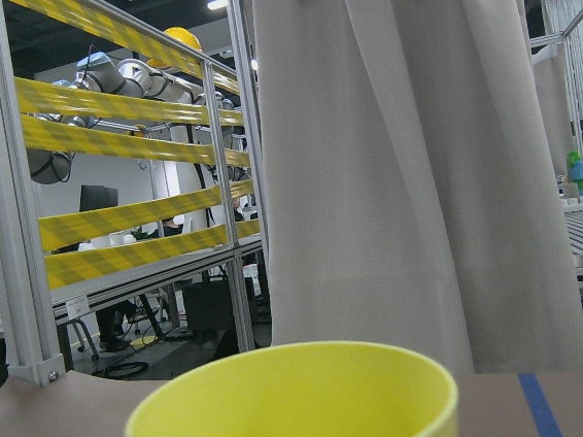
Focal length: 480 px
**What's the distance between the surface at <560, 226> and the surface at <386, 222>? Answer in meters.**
I get 0.291 meters.

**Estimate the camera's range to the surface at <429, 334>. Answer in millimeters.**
Roughly 850 millimeters.

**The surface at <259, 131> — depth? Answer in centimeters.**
About 98.8 centimeters from the camera.

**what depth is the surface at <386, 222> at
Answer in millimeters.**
Maybe 920 millimeters.

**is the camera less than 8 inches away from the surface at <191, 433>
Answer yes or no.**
yes

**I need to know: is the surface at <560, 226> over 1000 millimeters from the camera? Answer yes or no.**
no

